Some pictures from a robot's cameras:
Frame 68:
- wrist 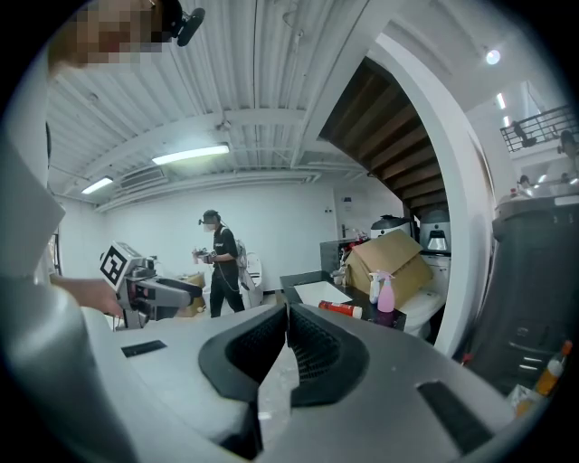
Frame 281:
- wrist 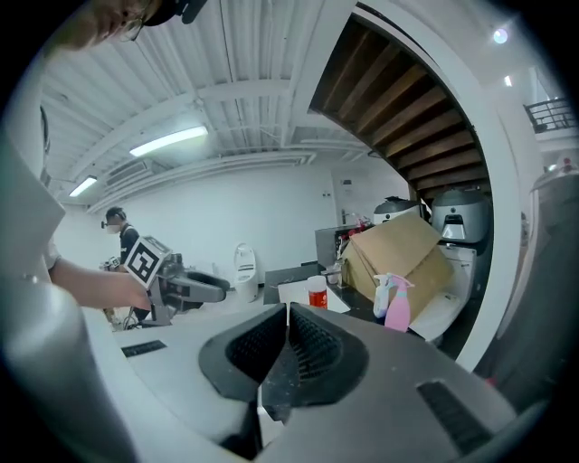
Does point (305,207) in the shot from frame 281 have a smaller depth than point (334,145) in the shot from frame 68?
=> No
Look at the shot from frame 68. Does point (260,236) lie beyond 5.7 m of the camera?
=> No
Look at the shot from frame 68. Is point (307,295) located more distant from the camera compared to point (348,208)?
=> No
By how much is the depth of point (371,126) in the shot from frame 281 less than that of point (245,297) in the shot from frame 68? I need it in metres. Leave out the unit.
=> 0.97
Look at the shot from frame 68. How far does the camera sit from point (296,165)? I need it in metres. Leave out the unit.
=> 2.42
